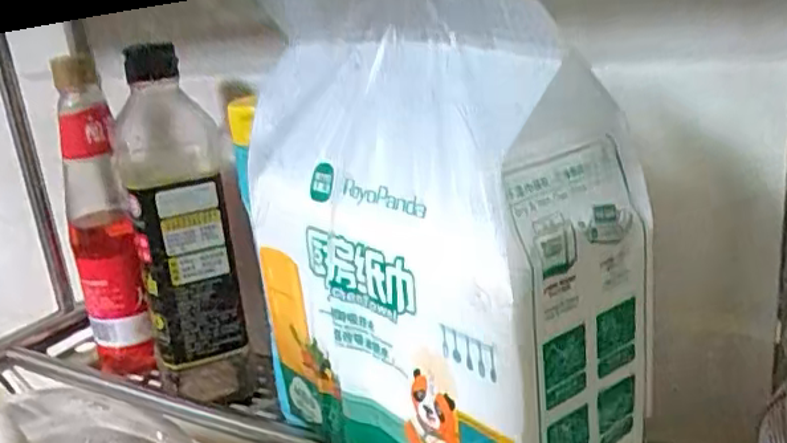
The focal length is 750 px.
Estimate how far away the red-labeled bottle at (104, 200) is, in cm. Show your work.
Opposite edges: (67, 56), (127, 374)
Actual size ~ 25.4 cm
Size in pixels = sqrt((127 - 67)**2 + (374 - 56)**2) = 324 px
Distance from the camera = focal length * actual size / size in pixels = 750 * 25.4 / 324 = 58.8 cm
